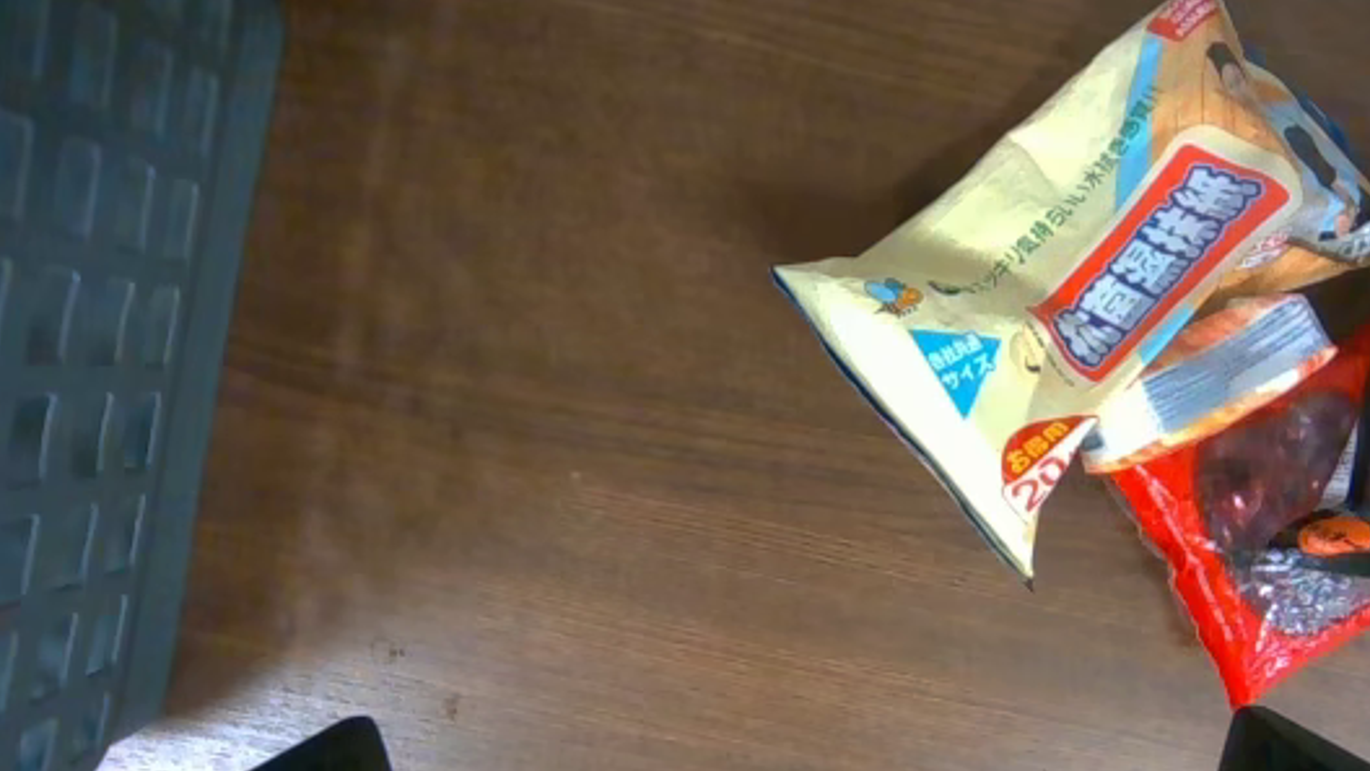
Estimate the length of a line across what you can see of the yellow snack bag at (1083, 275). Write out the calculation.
Physical span ≈ 18.1 cm
Opposite edges: (895, 429), (1297, 100)
Span in the image = √((1297 − 895)² + (429 − 100)²) = 519 px
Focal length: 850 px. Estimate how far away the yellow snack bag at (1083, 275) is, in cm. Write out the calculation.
Depth = focal length × physical span / span in the image = 850 × 18.1 / 519 = 29.6 cm
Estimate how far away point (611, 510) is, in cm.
33.6
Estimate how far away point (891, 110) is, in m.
0.326
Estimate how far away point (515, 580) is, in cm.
33.8
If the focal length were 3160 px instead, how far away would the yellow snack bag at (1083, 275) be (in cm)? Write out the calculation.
Depth = focal length × physical span / span in the image = 3160 × 18.1 / 519 = 110.2 cm
